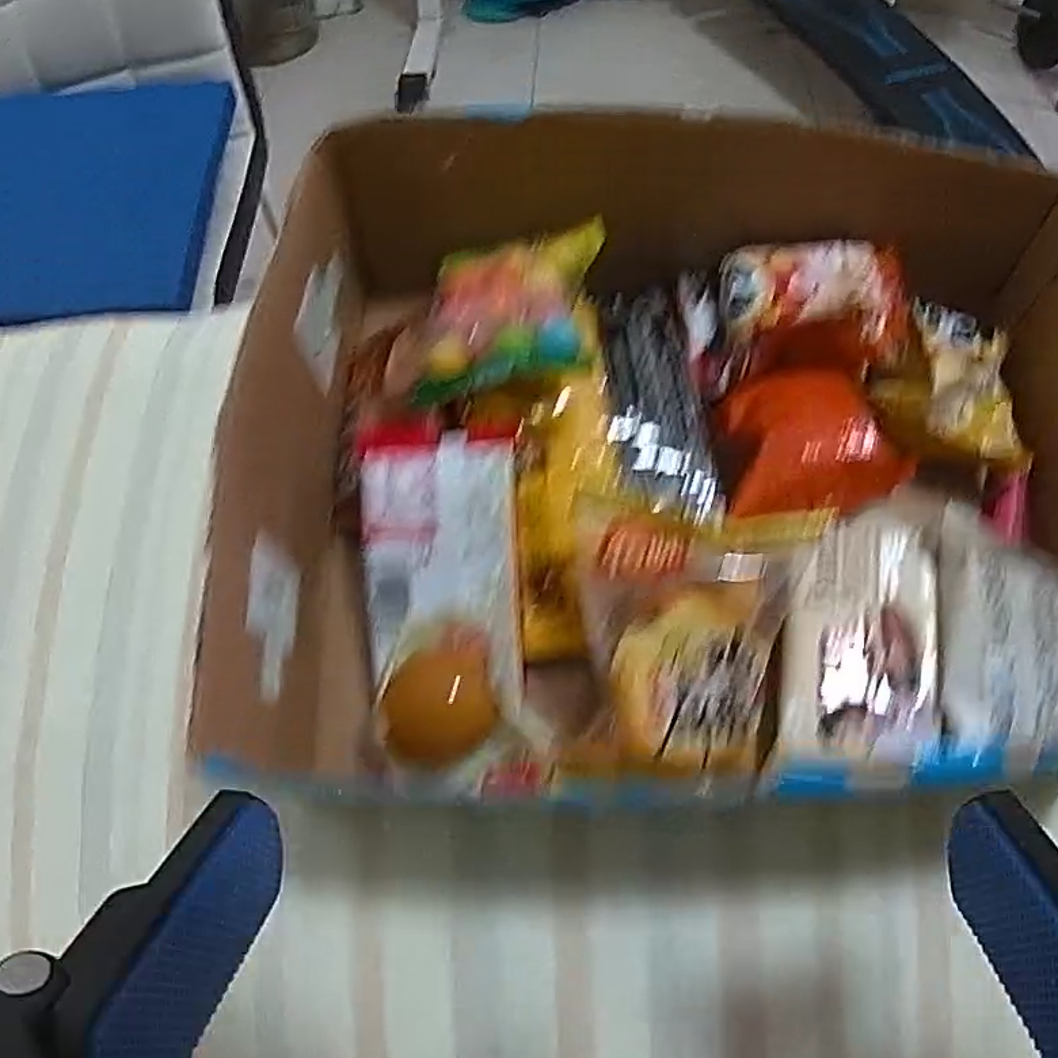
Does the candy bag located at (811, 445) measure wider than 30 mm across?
yes
